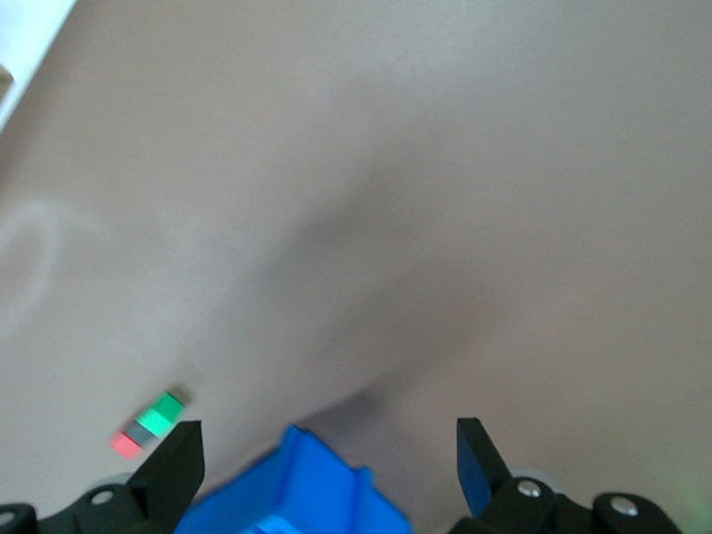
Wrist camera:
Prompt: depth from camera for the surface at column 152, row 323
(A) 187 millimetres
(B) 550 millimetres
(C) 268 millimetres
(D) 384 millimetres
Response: (B) 550 millimetres

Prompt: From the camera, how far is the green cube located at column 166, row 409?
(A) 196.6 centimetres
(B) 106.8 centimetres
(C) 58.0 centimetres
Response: (C) 58.0 centimetres

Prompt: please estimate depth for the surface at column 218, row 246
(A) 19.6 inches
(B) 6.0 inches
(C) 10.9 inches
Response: (A) 19.6 inches

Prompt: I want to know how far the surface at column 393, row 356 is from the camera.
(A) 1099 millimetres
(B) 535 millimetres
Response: (B) 535 millimetres

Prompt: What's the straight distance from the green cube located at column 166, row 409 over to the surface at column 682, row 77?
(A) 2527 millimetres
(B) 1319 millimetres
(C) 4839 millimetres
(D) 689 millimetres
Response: (D) 689 millimetres

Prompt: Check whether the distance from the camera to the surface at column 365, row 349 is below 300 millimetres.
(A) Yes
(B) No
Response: (B) No

